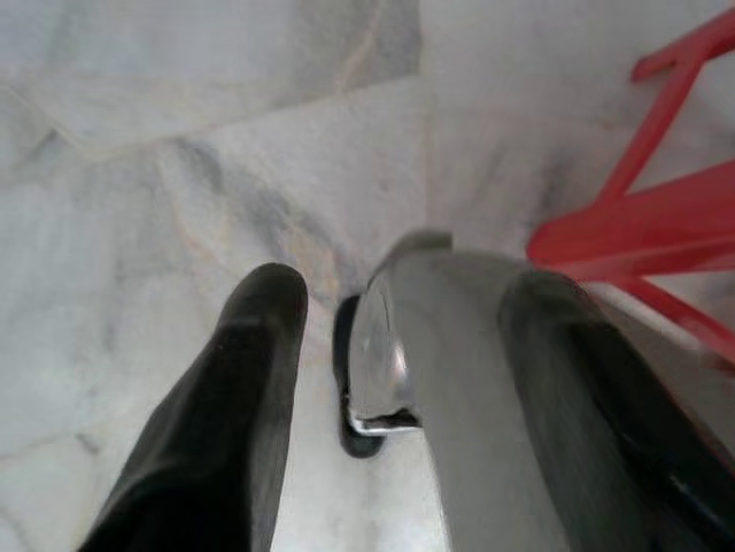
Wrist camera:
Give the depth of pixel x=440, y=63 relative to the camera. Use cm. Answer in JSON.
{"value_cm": 61.8}
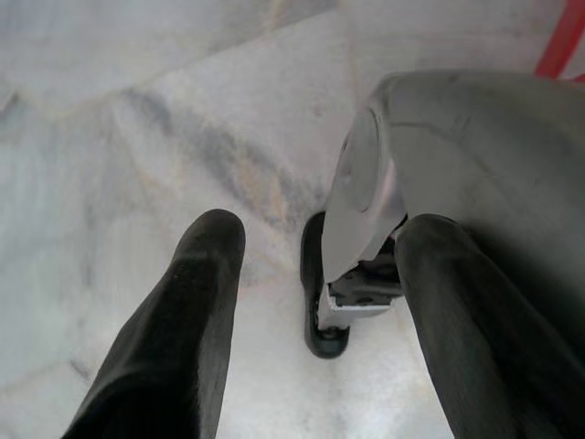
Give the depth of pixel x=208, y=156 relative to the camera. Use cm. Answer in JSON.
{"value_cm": 54.5}
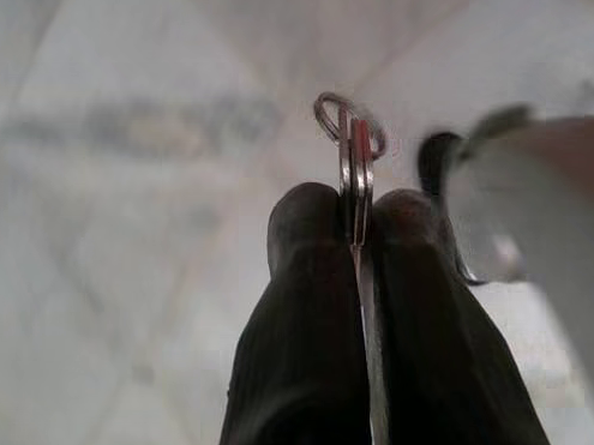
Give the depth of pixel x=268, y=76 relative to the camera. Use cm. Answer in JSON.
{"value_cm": 60.3}
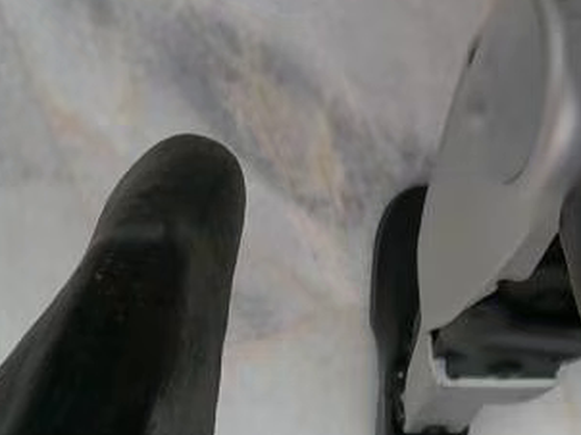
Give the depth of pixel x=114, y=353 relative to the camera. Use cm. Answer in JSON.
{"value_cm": 6.3}
